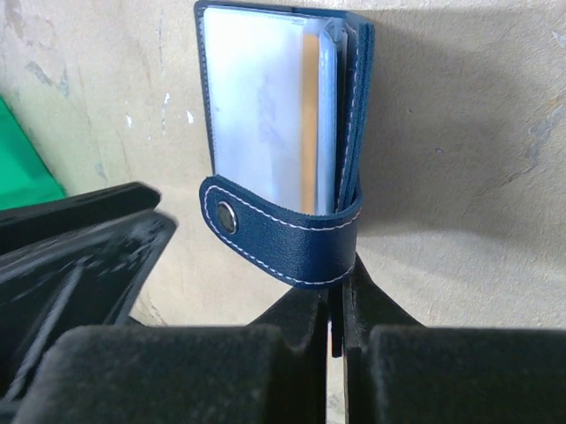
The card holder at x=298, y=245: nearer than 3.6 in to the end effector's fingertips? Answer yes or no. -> Yes
